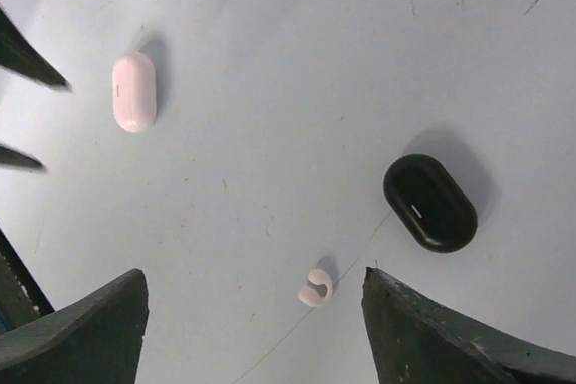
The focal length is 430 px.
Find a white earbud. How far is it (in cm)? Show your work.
Pixel: (310, 296)
Endpoints: (309, 306), (326, 273)
Apparent size = sqrt((326 - 309)**2 + (306 - 273)**2) = 37 px
True size ~ 2.7 cm
Depth = focal length * true size / apparent size = 430 * 2.7 / 37 = 31.4 cm
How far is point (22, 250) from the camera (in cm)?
47.4
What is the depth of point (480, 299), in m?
0.276
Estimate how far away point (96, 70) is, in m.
0.405
